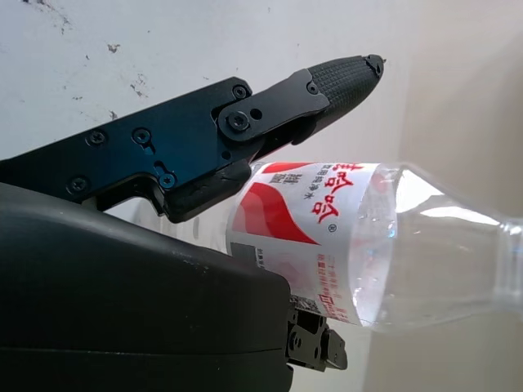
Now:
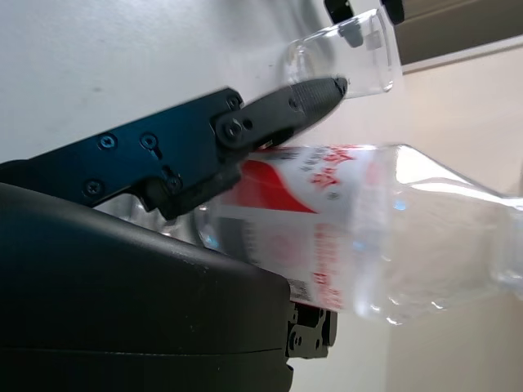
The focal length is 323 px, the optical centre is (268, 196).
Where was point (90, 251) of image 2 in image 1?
on the gripper
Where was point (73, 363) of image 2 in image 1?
on the gripper
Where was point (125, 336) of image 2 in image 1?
on the gripper
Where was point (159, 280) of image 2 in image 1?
on the gripper
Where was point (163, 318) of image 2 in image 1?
on the gripper
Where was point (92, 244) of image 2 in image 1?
on the gripper
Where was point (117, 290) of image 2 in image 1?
on the gripper
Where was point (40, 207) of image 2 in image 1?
on the gripper
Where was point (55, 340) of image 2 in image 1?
on the gripper
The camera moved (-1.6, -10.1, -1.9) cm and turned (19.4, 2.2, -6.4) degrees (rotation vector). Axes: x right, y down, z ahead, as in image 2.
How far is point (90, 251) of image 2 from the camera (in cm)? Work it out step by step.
Match in image 1: it moves with the camera, so can't triangulate
Estimated depth ~ 5.2 cm
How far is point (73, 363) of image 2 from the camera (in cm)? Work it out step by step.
Match in image 1: it moves with the camera, so can't triangulate
Estimated depth ~ 4.9 cm
